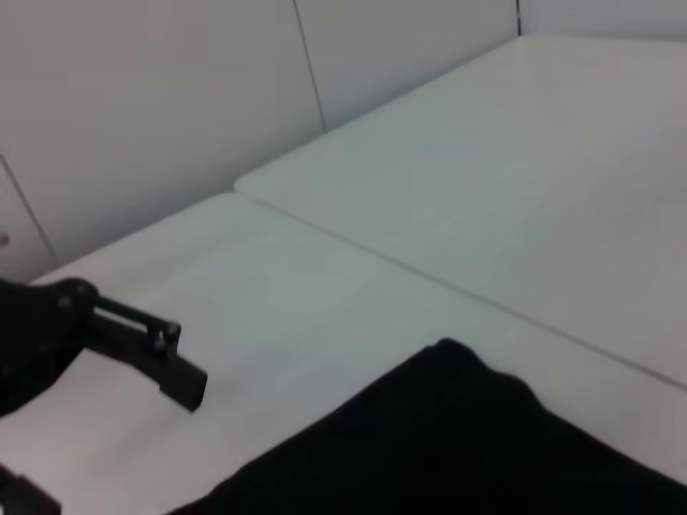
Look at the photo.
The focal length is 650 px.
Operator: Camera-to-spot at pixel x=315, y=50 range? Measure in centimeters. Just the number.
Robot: 87
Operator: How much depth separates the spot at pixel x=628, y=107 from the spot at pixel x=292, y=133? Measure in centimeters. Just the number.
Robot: 15
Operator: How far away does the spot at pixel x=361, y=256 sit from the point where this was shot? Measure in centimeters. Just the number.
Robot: 60
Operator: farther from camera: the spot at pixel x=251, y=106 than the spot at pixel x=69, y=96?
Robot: Yes.
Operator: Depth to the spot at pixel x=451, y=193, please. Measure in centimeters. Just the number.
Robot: 66
